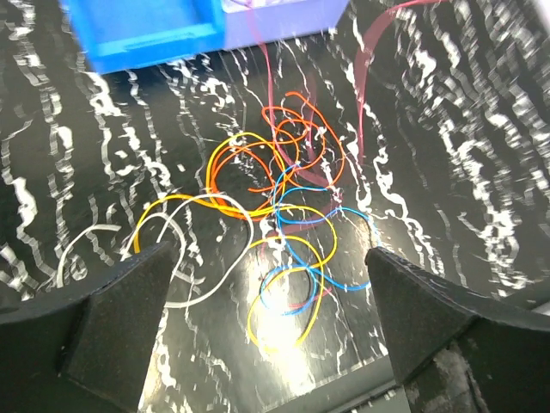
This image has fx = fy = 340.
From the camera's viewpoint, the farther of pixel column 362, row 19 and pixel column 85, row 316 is pixel column 362, row 19.
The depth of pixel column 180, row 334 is 364 mm.
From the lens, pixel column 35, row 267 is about 348 mm away.
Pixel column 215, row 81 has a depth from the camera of 425 mm.
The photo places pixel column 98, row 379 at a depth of 83 mm.
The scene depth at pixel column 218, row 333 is 372 mm.
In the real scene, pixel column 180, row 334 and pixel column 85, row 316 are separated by 314 mm, point to point.
